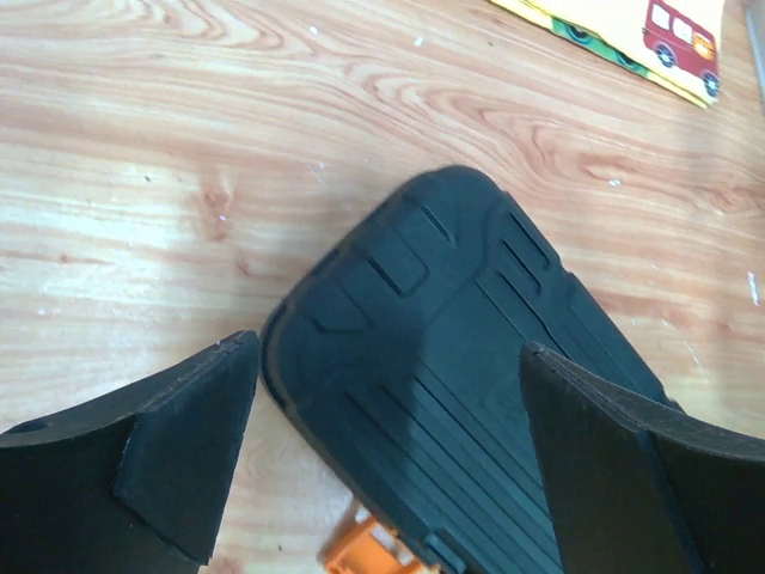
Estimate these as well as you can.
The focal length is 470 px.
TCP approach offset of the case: 0.9 inches
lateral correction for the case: right: 1.3 inches
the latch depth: 9.2 inches
